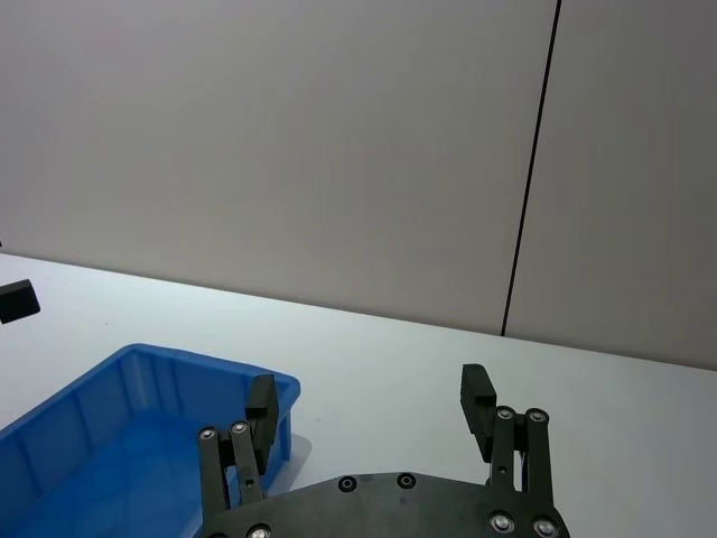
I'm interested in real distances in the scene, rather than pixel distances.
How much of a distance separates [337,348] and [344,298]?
10.6 centimetres

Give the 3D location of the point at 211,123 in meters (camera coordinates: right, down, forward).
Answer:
(-0.195, -0.196, 0.590)

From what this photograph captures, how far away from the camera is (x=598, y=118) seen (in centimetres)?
45.5

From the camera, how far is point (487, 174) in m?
0.511

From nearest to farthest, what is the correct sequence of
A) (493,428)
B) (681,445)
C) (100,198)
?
1. (493,428)
2. (681,445)
3. (100,198)

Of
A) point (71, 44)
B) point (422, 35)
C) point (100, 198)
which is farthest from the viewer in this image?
point (100, 198)

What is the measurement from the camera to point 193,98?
584 millimetres

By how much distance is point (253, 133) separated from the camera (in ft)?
1.902

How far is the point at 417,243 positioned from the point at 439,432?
24.2 centimetres

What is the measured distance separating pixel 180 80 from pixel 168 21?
69mm

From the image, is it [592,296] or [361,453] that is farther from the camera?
[592,296]

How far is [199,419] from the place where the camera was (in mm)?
411

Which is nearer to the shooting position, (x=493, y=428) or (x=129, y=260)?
(x=493, y=428)

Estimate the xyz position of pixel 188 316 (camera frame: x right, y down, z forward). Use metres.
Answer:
(-0.228, 0.064, 0.599)

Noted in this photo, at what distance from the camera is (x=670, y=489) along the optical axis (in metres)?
0.358

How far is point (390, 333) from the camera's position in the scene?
0.573m

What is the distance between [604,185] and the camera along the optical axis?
1.560 ft

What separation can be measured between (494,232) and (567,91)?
0.169m

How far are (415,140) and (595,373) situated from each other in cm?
34.1

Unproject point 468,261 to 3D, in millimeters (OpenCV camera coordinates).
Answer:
(141, -10, 557)

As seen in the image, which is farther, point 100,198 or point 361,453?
point 100,198

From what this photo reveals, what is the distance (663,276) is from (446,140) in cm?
28.7

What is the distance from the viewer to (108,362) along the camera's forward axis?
0.382 m
